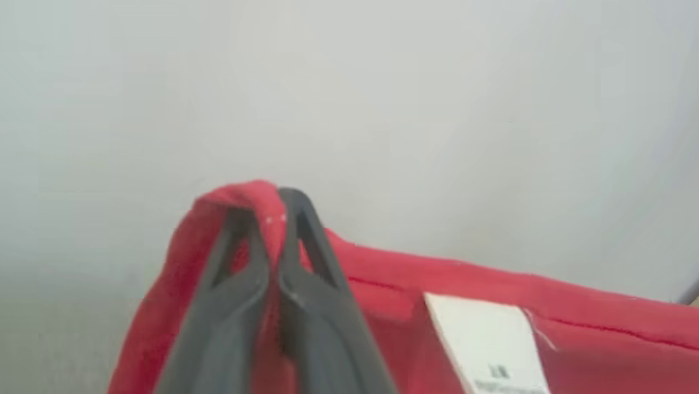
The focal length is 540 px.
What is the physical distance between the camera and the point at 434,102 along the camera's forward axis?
65.4 cm

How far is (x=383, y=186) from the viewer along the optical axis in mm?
687

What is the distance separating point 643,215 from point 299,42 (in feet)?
2.60

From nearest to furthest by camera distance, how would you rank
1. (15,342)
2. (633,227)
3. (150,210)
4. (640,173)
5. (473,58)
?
1. (15,342)
2. (150,210)
3. (473,58)
4. (640,173)
5. (633,227)

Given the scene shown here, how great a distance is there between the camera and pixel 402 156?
0.68m

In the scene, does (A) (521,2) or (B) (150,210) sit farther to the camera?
(A) (521,2)

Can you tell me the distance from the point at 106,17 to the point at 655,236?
107.2cm

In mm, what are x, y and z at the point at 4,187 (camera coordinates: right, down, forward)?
(-313, -8, 439)

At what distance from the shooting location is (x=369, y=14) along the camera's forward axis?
0.55 m

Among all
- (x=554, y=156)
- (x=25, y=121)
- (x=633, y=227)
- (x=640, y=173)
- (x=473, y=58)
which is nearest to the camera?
(x=25, y=121)

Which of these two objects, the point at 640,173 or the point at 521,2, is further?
the point at 640,173

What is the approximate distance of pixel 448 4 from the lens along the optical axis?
1.937 ft

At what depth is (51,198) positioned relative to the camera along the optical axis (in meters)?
0.47

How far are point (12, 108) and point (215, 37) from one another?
190 millimetres

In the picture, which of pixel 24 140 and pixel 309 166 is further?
pixel 309 166

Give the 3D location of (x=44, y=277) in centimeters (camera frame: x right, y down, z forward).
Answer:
(-31.4, 8.5, 50.8)

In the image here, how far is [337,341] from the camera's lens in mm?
72

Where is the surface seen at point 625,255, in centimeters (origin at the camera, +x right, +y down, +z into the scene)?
(51.3, 11.0, 109.5)

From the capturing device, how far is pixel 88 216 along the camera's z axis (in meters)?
0.50

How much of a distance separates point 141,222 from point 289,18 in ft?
0.84

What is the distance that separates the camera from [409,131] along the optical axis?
660 millimetres

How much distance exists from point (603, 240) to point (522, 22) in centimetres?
51.7

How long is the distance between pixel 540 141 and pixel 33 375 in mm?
692
